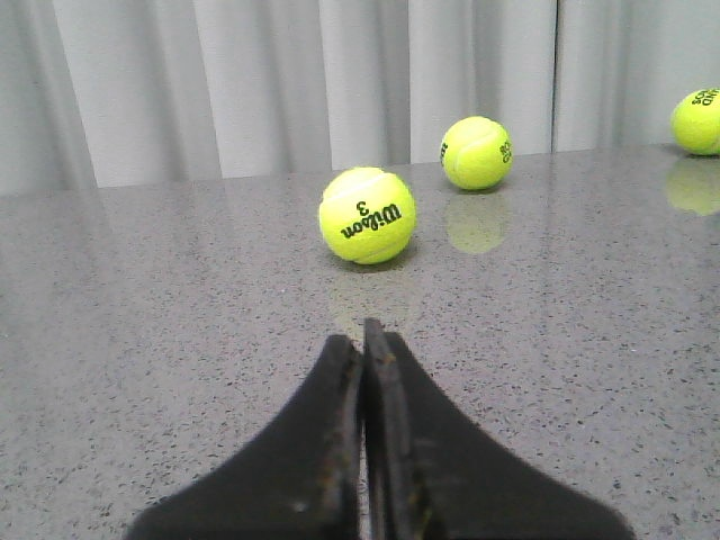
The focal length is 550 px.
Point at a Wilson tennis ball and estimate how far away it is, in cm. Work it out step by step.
Pixel: (367, 215)
Opposite edges: (318, 216), (415, 216)
Apparent size = 415 − 318 = 97 px
Actual size ≈ 6.8 cm
Distance = focal length × actual size ÷ apparent size = 550 × 6.8 ÷ 97 = 38.6 cm
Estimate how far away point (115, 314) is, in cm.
37.2
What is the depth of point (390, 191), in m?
0.379
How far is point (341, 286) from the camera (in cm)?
37.5
